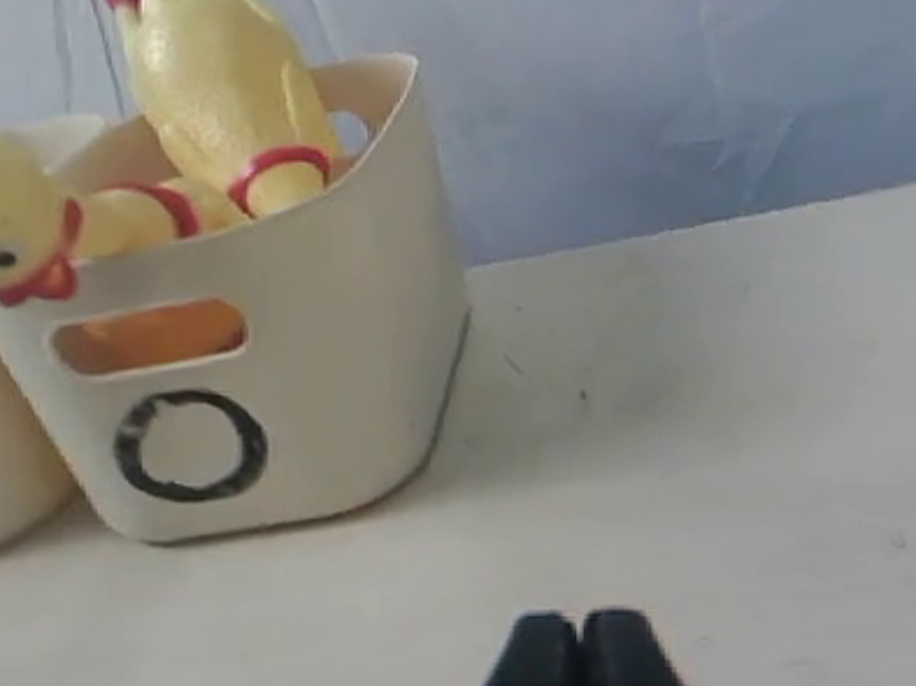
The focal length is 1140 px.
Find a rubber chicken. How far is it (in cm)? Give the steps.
Position in the image: (219, 75)
Edge pixels: (142, 111), (292, 36)
Size in the image = √((292 − 142)² + (111 − 36)²) = 168 px
True size ≈ 8.4 cm
Depth = focal length × true size ÷ size in the image = 1140 × 8.4 ÷ 168 = 57.0 cm
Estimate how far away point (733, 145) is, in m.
0.787
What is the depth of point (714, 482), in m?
0.465
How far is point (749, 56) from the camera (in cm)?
75.3
